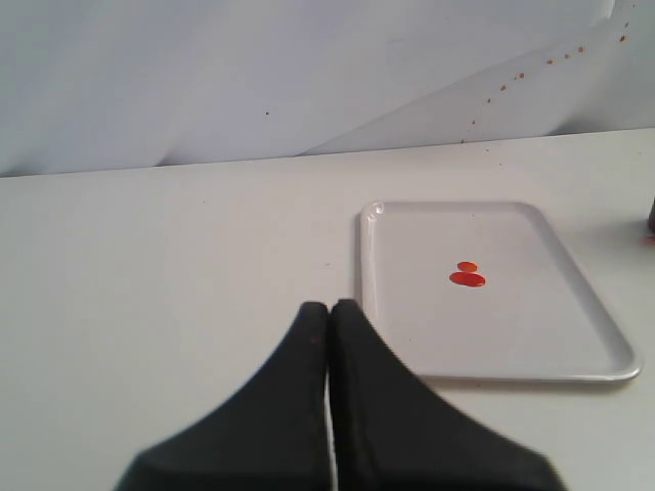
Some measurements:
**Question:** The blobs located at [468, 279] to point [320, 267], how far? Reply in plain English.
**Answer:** It comes to 13.5 cm.

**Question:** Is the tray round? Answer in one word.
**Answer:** Rectangular

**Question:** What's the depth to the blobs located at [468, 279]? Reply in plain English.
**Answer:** The blobs located at [468, 279] sits about 45.1 cm away.

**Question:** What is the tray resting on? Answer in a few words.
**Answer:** A pale, flat surface

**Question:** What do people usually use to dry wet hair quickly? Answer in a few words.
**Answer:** A hair dryer

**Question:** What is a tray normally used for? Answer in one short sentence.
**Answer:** A tray is used for holding or carrying things.

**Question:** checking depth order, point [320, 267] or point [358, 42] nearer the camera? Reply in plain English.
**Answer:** Going with point [320, 267].

